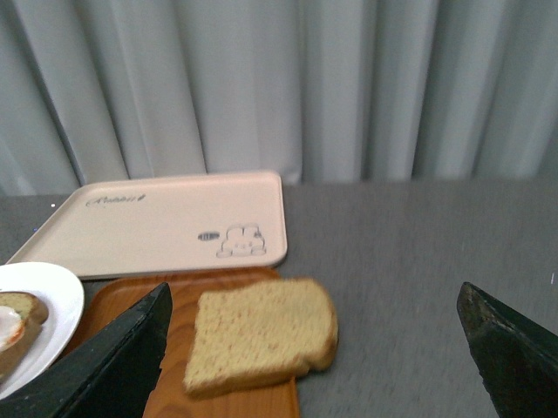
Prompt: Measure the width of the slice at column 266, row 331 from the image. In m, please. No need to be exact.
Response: Approximately 0.14 m.

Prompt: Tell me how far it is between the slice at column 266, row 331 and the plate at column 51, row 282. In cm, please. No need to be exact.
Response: About 27 cm, straight-line.

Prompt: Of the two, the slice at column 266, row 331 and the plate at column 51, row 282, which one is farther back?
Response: It would be the plate.

